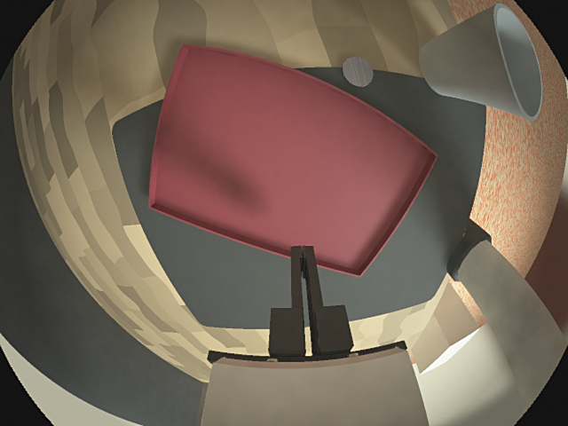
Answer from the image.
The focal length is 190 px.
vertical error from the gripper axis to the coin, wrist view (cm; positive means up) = 14.1
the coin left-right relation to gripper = right
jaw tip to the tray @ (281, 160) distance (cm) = 7.6
